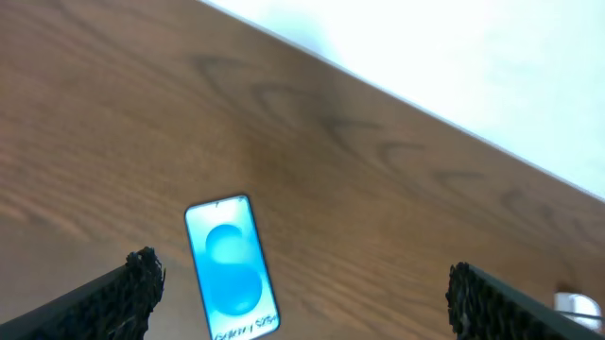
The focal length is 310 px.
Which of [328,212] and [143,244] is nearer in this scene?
[143,244]

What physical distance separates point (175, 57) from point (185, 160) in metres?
0.144

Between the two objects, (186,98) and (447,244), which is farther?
(447,244)

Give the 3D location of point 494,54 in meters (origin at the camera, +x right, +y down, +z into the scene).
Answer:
(0.244, -0.149, 0.392)

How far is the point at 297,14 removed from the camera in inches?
16.75

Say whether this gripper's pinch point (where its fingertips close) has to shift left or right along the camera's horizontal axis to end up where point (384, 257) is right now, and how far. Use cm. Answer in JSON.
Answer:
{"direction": "right", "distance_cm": 10.9}

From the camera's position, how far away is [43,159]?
32.4cm

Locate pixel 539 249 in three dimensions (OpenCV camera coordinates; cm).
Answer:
(40.2, 13.7, 52.1)

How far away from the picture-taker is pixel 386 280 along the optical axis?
16.13 inches

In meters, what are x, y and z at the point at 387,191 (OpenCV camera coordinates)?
(0.120, 0.031, 0.451)

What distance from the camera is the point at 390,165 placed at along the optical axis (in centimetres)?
46.7

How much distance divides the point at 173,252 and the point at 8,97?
24.5cm

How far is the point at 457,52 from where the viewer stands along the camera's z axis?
1.328 ft

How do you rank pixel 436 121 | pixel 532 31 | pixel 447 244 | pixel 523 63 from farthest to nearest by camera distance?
pixel 436 121
pixel 447 244
pixel 523 63
pixel 532 31

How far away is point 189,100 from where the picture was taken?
1.291 ft

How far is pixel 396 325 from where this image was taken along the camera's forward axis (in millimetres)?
396

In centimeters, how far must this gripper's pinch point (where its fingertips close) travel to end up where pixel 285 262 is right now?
29.0

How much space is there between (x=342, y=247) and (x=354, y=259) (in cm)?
2.1

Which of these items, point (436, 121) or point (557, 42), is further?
point (436, 121)

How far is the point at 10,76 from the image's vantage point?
13.24 inches

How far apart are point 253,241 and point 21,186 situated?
0.245 m

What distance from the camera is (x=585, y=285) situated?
53.2 centimetres

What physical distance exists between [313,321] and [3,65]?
1.491ft

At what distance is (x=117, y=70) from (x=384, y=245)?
0.412 m

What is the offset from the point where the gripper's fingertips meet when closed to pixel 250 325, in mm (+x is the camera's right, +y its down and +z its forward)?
(-59, 136, 239)

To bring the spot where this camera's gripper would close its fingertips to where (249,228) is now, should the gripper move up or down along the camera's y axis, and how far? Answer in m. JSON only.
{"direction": "down", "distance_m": 0.034}

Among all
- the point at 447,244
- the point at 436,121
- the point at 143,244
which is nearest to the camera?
the point at 143,244
